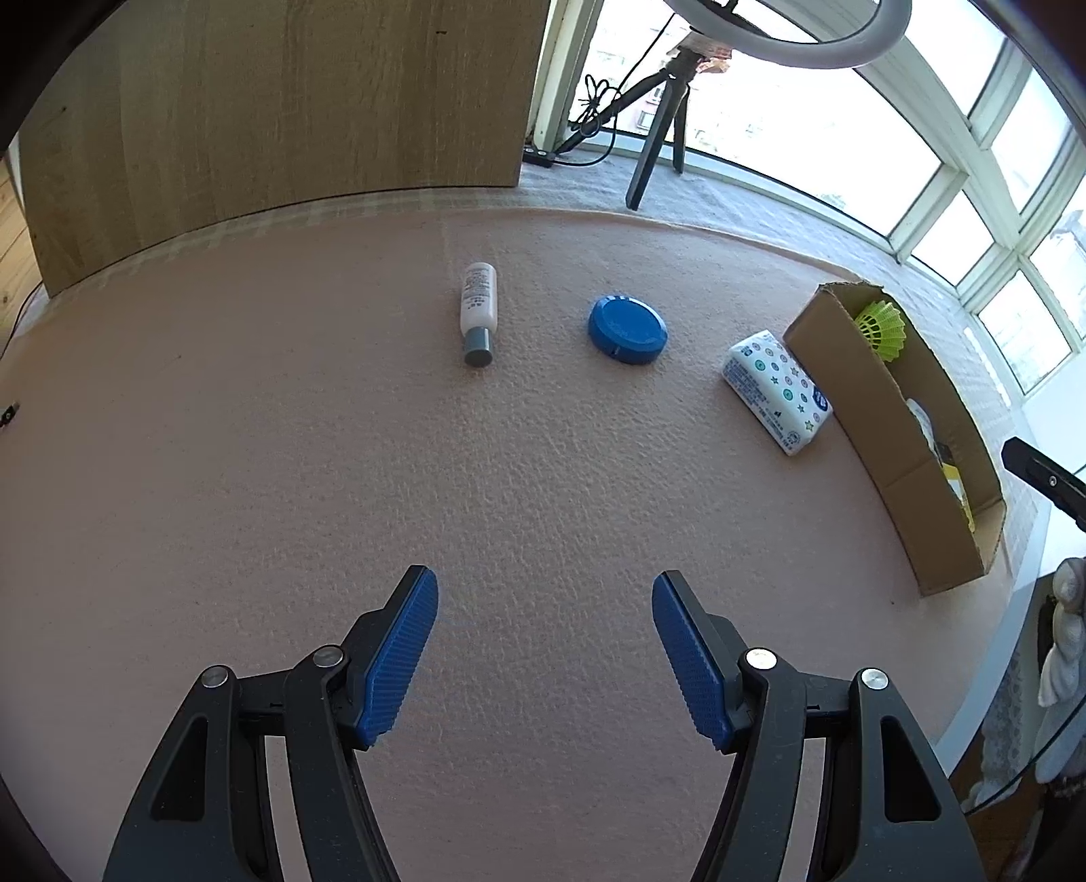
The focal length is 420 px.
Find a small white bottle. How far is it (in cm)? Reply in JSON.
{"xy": [477, 314], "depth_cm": 21.4}
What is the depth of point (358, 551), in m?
0.16
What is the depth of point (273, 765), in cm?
11.1
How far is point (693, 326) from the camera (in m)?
0.28
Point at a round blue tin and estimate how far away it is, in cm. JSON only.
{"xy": [626, 330], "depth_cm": 23.9}
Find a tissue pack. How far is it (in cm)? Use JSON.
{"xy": [778, 391], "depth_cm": 22.6}
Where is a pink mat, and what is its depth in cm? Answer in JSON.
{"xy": [272, 442], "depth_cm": 17.6}
